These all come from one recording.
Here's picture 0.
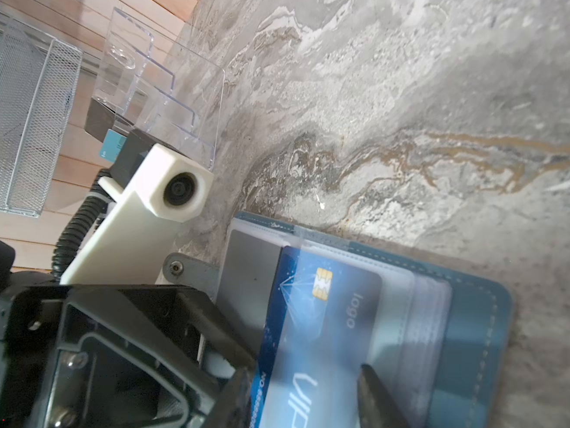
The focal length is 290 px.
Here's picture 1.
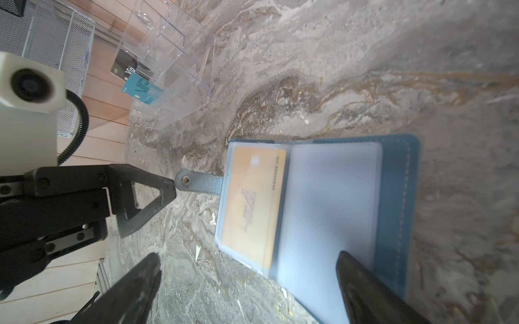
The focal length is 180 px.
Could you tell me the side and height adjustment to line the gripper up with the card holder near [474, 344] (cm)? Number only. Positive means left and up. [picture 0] [-4.8, 2.2]
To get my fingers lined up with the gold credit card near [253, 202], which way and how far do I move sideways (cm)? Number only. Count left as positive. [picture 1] -0.7
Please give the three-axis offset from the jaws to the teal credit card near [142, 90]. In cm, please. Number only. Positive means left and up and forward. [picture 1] [18.8, 4.2, 29.2]
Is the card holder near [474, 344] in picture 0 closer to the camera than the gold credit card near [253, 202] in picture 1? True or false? True.
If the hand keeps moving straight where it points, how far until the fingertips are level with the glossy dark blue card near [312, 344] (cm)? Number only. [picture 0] 1.9
